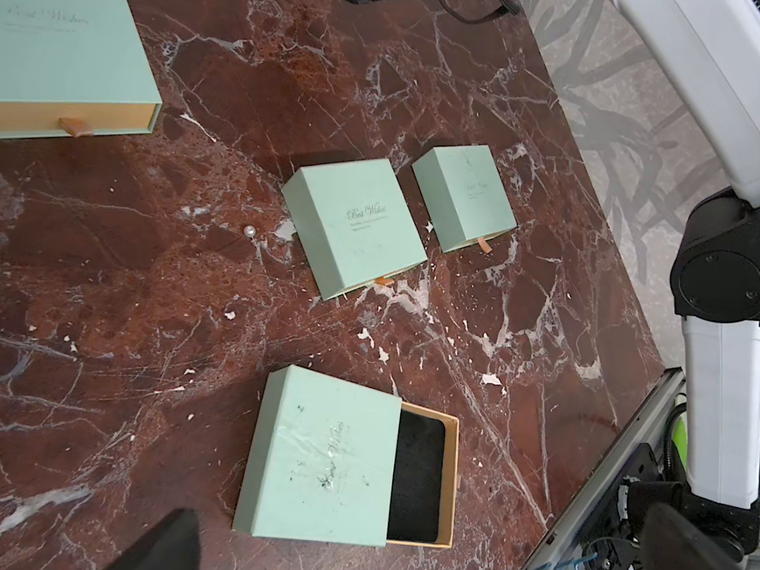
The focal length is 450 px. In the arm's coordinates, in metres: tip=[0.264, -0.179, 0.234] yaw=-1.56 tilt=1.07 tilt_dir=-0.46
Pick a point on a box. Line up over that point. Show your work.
Box: at (345, 202)
Where the gripper would land: (170, 510)
Error right in the picture ≈ 0.073 m
Error up in the picture ≈ 0.201 m
Picture right, in the arm's axes = (cos(yaw), sin(yaw)) = (cos(-1.56), sin(-1.56)) = (0.011, -1.000)
Picture up, in the arm's axes = (-sin(yaw), cos(yaw)) = (1.000, 0.011)
Move = error right · picture right + error up · picture up = 0.073 · (0.011, -1.000) + 0.201 · (1.000, 0.011) = (0.202, -0.071) m
Target = tip + move = (0.264, -0.179) + (0.202, -0.071) = (0.466, -0.250) m
Length of the move = √(0.202² + (-0.071)²) = 0.214 m
Lined up already (within 0.02 m)? 0.214 ≥ 0.02, so no
